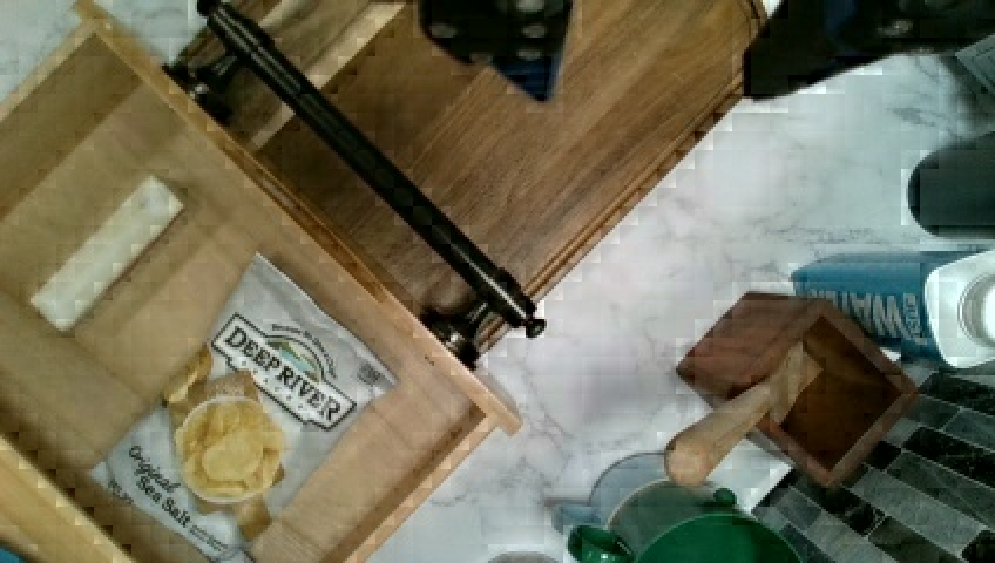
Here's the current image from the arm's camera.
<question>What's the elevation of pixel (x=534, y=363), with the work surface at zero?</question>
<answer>Its height is 0.0 cm.</answer>
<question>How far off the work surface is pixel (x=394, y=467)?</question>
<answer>It's 3.0 cm up.</answer>
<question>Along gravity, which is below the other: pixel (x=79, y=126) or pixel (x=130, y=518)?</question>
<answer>It's pixel (x=79, y=126).</answer>
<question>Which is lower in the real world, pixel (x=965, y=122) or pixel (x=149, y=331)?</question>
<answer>It's pixel (x=965, y=122).</answer>
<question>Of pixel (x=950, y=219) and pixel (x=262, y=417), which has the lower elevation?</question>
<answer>It's pixel (x=950, y=219).</answer>
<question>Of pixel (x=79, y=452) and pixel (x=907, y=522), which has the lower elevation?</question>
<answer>Pixel (x=79, y=452) is lower.</answer>
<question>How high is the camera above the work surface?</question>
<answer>The camera is at 54.8 cm.</answer>
